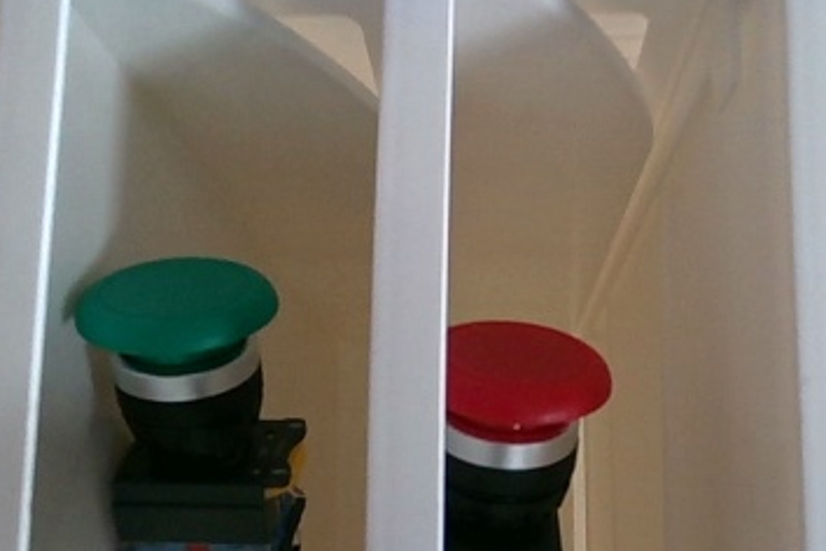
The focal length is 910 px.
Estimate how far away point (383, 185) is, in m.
0.150
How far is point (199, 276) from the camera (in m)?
0.183
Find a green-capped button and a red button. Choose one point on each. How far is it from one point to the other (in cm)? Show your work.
Green-capped button: at (173, 314), depth ≈ 17.4 cm
Red button: at (521, 379), depth ≈ 16.8 cm
Offset across the image ≈ 6.8 cm
Depth offset = 17.4 - 16.8 = 0.6 cm
Total distance = √(offset across the image² + depth offset²) = √(6.8² + 0.6²) = 6.8 cm
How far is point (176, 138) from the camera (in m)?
0.215
